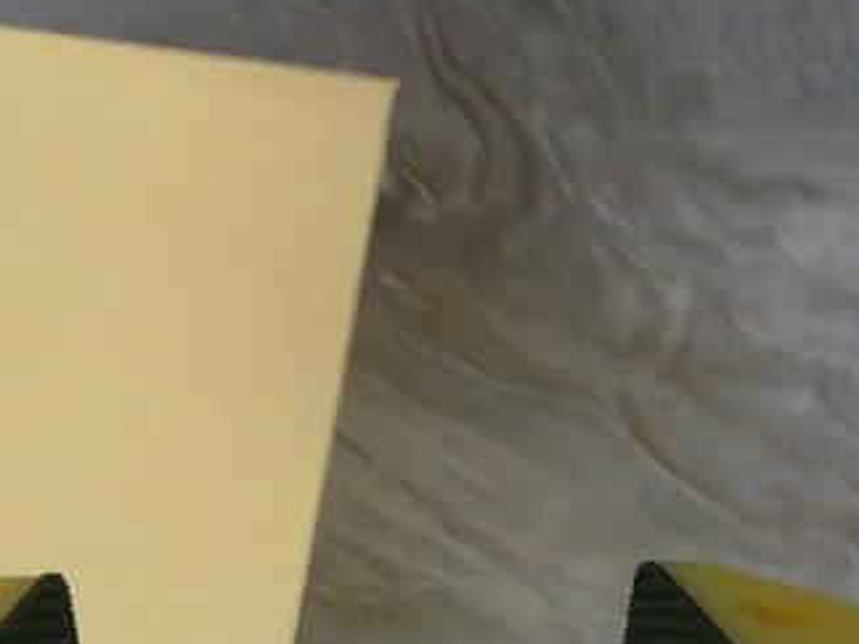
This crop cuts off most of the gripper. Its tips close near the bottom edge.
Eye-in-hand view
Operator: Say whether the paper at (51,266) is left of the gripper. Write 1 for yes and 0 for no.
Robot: 1
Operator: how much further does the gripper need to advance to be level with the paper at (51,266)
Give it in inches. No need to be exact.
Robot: 5 in
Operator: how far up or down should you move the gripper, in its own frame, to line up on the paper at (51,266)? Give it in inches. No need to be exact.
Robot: 1 in down
